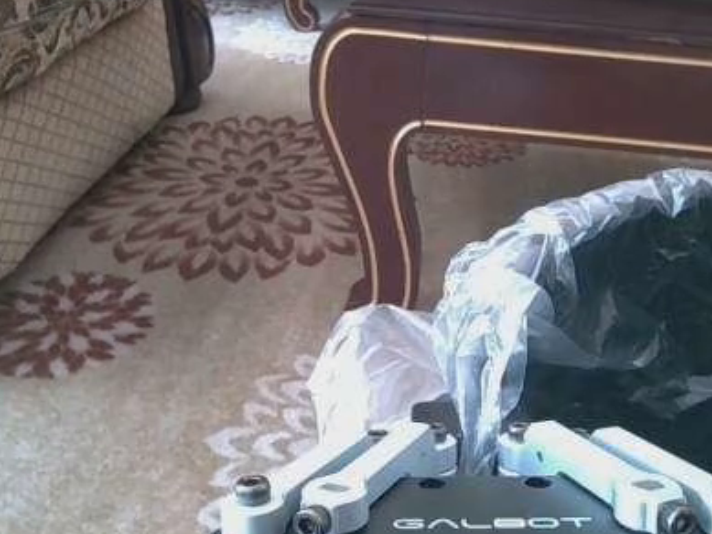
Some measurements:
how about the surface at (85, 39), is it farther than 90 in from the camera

No.

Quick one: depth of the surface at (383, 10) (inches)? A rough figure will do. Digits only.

26

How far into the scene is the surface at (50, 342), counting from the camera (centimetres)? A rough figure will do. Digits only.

91

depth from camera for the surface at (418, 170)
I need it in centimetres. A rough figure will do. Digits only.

128

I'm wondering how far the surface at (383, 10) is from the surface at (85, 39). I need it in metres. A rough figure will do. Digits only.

0.50

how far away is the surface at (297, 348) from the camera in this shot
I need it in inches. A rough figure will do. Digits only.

35

